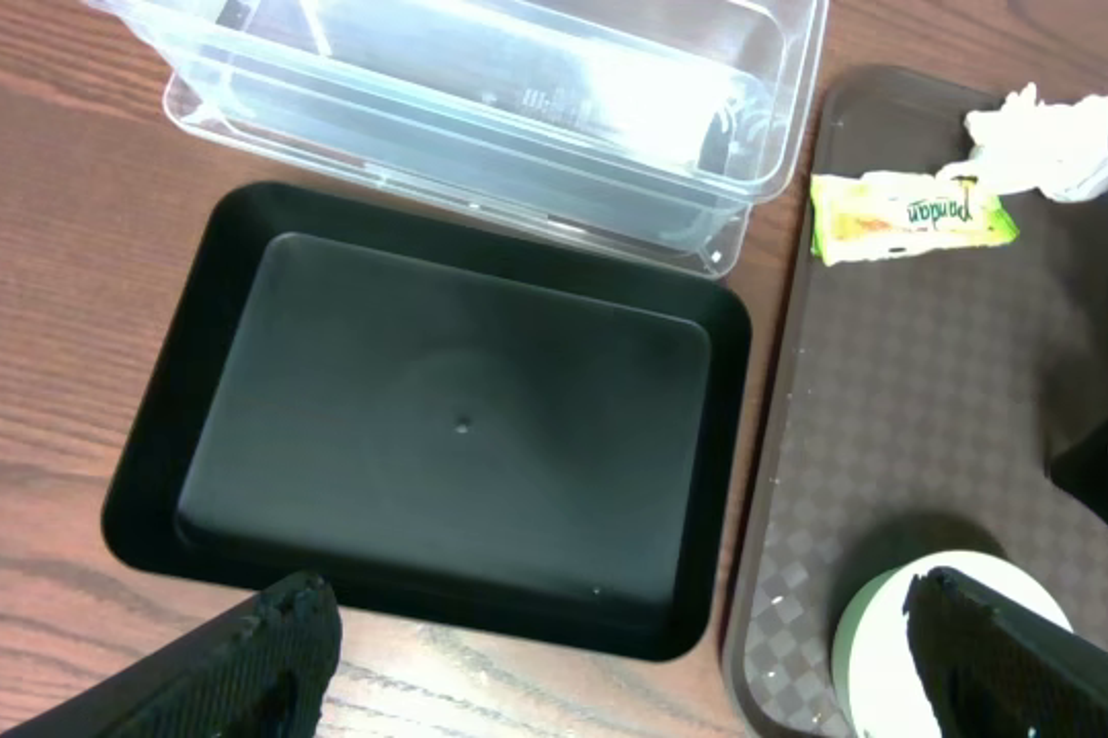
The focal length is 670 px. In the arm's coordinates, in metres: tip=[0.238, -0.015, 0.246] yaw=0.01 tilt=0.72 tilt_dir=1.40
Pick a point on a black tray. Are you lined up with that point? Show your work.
Black tray: at (442, 406)
Going straight down, the gripper lands at: (538, 556)
Gap right in the image ≈ -0.052 m
Gap up in the image ≈ 0.075 m
Image right, in the arm's axes = (cos(yaw), sin(yaw)) = (cos(0.01), sin(0.01)) = (1.000, 0.010)
Image up, in the arm's axes = (-sin(yaw), cos(yaw)) = (-0.010, 1.000)
Move = gap right * image right + gap up * image up = -0.052 * (1.000, 0.010) + 0.075 * (-0.010, 1.000) = (-0.053, 0.074) m
Target = tip + move = (0.238, -0.015) + (-0.053, 0.074) = (0.185, 0.059) m
Length of the move = sqrt((-0.053)^2 + 0.074^2) = 0.091 m
Lined up (within 0.02 m)? 0.091 >= 0.02, so no
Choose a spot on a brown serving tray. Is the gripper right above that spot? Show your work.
Brown serving tray: at (953, 370)
Going straight down, the gripper lands at: (538, 556)
Gap right in the image ≈ 0.239 m
Gap up in the image ≈ 0.107 m
Image right, in the arm's axes = (cos(yaw), sin(yaw)) = (cos(0.01), sin(0.01)) = (1.000, 0.010)
Image up, in the arm's axes = (-sin(yaw), cos(yaw)) = (-0.010, 1.000)
Move = gap right * image right + gap up * image up = 0.239 * (1.000, 0.010) + 0.107 * (-0.010, 1.000) = (0.238, 0.109) m
Target = tip + move = (0.238, -0.015) + (0.238, 0.109) = (0.476, 0.094) m
Length of the move = sqrt(0.238^2 + 0.109^2) = 0.262 m
Lined up (within 0.02 m)? 0.262 >= 0.02, so no
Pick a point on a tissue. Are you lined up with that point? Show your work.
Tissue: at (1039, 142)
Going straight down, the gripper lands at: (538, 556)
Gap right in the image ≈ 0.296 m
Gap up in the image ≈ 0.247 m
Image right, in the arm's axes = (cos(yaw), sin(yaw)) = (cos(0.01), sin(0.01)) = (1.000, 0.010)
Image up, in the arm's axes = (-sin(yaw), cos(yaw)) = (-0.010, 1.000)
Move = gap right * image right + gap up * image up = 0.296 * (1.000, 0.010) + 0.247 * (-0.010, 1.000) = (0.294, 0.250) m
Target = tip + move = (0.238, -0.015) + (0.294, 0.250) = (0.532, 0.235) m
Length of the move = sqrt(0.294^2 + 0.250^2) = 0.386 m
Lined up (within 0.02 m)? 0.386 >= 0.02, so no
